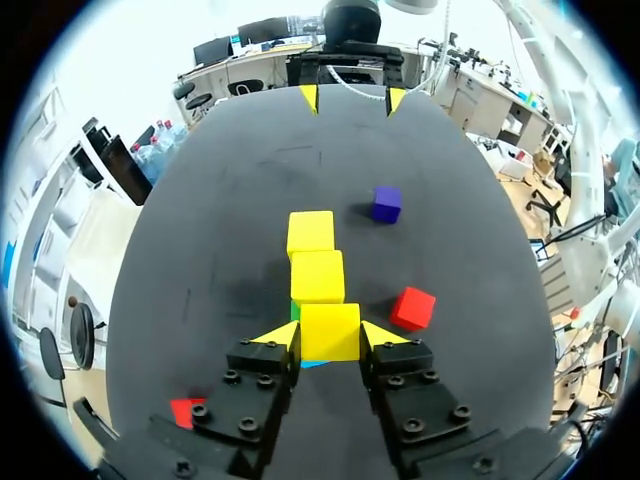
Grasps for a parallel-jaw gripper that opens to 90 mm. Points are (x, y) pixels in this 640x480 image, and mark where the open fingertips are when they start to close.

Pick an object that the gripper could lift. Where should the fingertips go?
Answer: [[384, 302], [431, 321]]

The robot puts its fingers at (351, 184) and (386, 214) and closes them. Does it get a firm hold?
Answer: No

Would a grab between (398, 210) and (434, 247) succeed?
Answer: No

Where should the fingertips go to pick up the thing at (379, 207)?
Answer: [[363, 206], [405, 211]]

